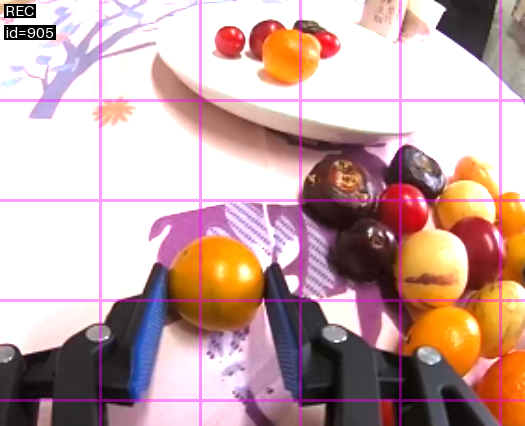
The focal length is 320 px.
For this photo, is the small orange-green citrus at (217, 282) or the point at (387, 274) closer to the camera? the small orange-green citrus at (217, 282)
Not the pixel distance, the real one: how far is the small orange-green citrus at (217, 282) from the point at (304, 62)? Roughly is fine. about 19 centimeters
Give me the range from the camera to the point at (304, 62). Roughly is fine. about 23 centimeters
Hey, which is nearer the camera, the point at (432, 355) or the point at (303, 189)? the point at (432, 355)
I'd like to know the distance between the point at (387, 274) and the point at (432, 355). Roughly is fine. about 8 centimeters
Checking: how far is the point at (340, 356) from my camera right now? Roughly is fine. about 7 centimeters
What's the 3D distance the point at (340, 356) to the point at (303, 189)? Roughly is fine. about 11 centimeters
